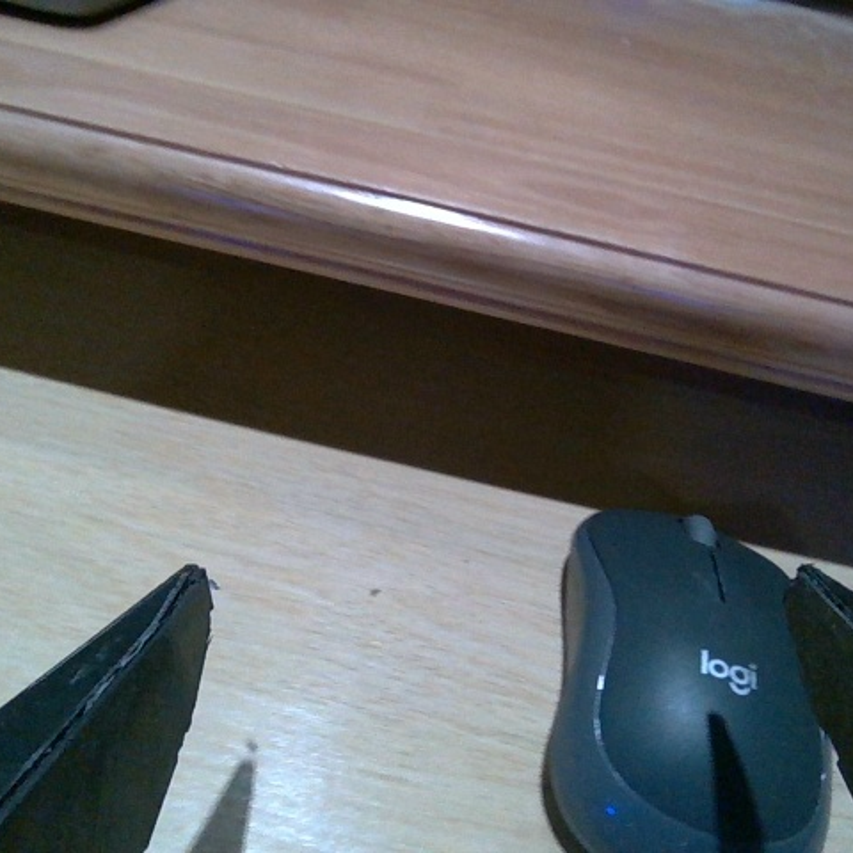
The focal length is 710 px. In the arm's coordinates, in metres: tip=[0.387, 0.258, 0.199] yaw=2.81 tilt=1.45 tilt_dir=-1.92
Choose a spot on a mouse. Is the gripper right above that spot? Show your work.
Mouse: at (692, 683)
Going straight down, the gripper lands at: (421, 826)
Offset right in the image ~ 0.049 m
Offset up in the image ~ 0.016 m
Image right, in the arm's axes = (cos(yaw), sin(yaw)) = (cos(2.81), sin(2.81)) = (-0.946, 0.326)
Image up, in the arm's axes = (-sin(yaw), cos(yaw)) = (-0.326, -0.946)
Move = offset right * image right + offset up * image up = 0.049 * (-0.946, 0.326) + 0.016 * (-0.326, -0.946) = (-0.052, 0.001) m
New position = tip + move = (0.387, 0.258) + (-0.052, 0.001) = (0.335, 0.259) m
Distance to move = sqrt((-0.052)**2 + 0.001**2) = 0.052 m
Lined up (within 0.02 m)? 0.052 >= 0.02, so no
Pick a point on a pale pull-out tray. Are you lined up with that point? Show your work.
Pale pull-out tray: at (223, 535)
Going straight down, the gripper lands at: (421, 826)
Offset right in the image ~ -0.057 m
Offset up in the image ~ 0.069 m
Image right, in the arm's axes = (cos(yaw), sin(yaw)) = (cos(2.81), sin(2.81)) = (-0.946, 0.326)
Image up, in the arm's axes = (-sin(yaw), cos(yaw)) = (-0.326, -0.946)
Move = offset right * image right + offset up * image up = -0.057 * (-0.946, 0.326) + 0.069 * (-0.326, -0.946) = (0.031, -0.084) m
New position = tip + move = (0.387, 0.258) + (0.031, -0.084) = (0.418, 0.174) m
Distance to move = sqrt(0.031**2 + (-0.084)**2) = 0.090 m
Lined up (within 0.02 m)? 0.090 >= 0.02, so no
